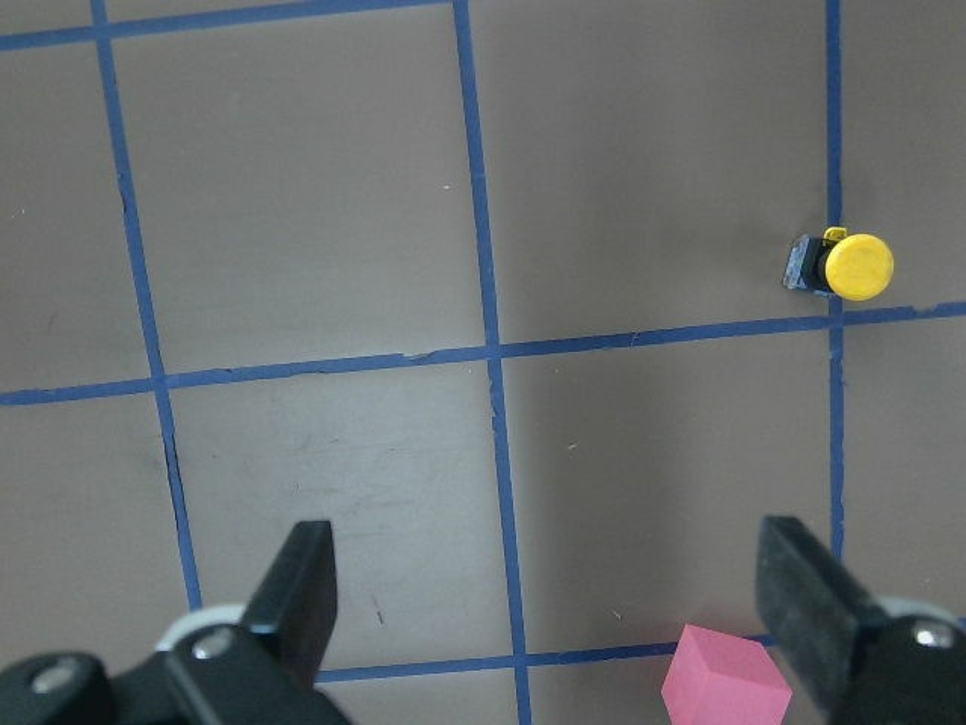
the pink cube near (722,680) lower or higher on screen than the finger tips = lower
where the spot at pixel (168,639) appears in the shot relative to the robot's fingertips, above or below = below
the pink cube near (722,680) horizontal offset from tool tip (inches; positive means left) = -5.2
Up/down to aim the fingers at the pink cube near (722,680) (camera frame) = down
